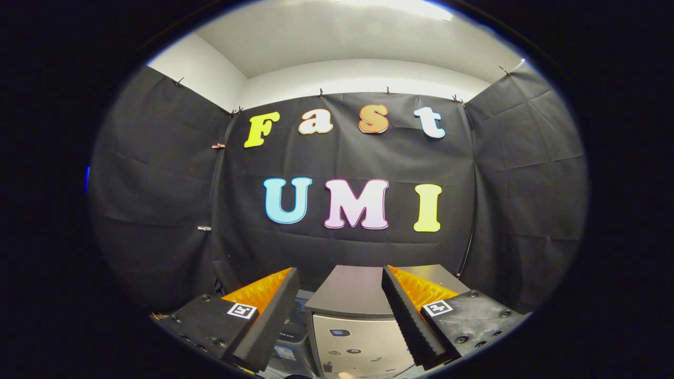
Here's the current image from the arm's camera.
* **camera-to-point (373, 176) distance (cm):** 94.3
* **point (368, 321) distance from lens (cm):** 25.3
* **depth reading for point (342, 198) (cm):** 94.9
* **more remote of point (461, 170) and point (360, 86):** point (360, 86)
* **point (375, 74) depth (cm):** 117.3
